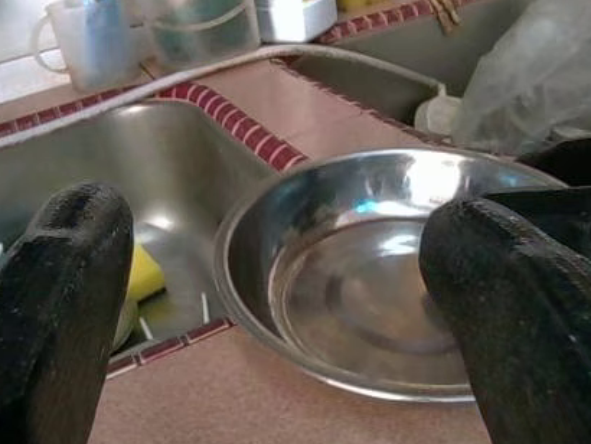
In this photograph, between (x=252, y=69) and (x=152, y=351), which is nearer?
(x=152, y=351)

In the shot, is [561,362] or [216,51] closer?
[561,362]

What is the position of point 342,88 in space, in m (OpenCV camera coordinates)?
(0.047, -0.139, 0.601)

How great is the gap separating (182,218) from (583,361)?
0.501 meters

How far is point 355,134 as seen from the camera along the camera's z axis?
1.231 feet

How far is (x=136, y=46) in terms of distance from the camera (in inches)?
20.22

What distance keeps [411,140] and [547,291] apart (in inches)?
11.53

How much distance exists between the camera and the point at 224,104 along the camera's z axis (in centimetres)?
45.1

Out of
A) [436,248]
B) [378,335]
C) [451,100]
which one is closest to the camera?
[436,248]

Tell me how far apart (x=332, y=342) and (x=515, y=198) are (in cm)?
9.3

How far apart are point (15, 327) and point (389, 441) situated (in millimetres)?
154

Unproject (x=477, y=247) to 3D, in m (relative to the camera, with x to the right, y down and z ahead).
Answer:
(0.028, 0.004, 0.092)

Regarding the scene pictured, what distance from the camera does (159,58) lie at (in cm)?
50.5

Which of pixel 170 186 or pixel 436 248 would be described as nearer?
pixel 436 248

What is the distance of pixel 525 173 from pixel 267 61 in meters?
0.318

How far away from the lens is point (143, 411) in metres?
0.210

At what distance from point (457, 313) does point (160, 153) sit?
0.459m

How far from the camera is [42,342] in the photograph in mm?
61

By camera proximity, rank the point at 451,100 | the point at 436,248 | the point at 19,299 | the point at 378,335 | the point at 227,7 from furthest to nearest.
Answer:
the point at 451,100, the point at 227,7, the point at 378,335, the point at 436,248, the point at 19,299

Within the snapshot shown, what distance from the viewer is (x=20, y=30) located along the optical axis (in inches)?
20.34

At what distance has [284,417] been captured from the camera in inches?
7.99

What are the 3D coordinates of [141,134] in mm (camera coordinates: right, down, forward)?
(-141, -80, 514)

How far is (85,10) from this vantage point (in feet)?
1.568
